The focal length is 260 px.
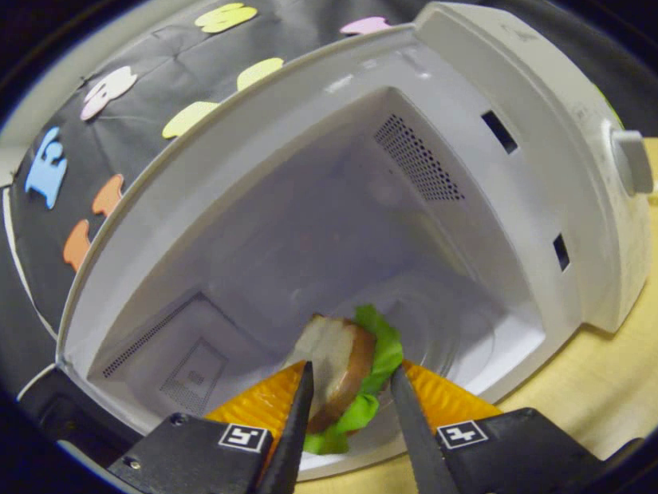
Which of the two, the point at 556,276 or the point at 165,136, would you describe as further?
the point at 165,136

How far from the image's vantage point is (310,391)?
10.4cm

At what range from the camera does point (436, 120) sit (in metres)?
0.080

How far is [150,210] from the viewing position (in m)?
0.080

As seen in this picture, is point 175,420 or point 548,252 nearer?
point 175,420

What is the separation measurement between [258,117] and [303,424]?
0.428 feet

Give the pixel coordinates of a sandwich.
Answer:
(342,373)

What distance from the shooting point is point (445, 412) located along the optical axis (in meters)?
0.070

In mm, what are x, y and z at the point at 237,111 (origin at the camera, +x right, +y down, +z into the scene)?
(-32, -54, 73)

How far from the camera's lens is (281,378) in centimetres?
10.6

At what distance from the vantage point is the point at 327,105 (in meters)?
0.077

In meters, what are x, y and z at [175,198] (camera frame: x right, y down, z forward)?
(-0.056, -0.021, 0.080)

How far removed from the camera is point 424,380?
0.099 meters

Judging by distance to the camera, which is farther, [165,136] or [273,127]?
[165,136]

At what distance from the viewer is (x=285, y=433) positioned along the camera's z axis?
0.208 ft

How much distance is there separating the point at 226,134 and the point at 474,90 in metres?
0.099

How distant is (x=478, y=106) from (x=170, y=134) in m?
0.666

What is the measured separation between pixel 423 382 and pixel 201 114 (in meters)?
0.691
